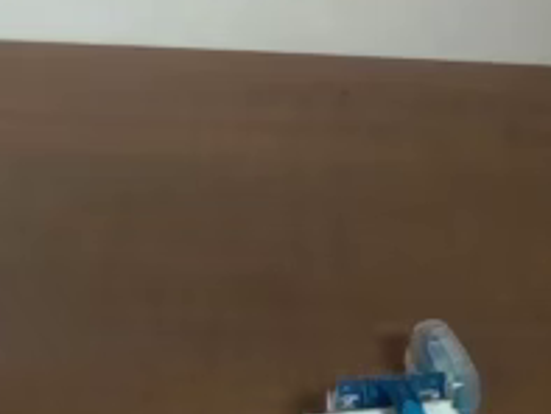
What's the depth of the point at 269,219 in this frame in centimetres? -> It's roughly 45.3 centimeters from the lens.
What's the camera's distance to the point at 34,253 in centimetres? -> Roughly 42.1 centimeters from the viewpoint.
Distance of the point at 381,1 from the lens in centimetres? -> It's 60.2 centimeters away.
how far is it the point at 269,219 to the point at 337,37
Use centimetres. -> 21.1 centimeters
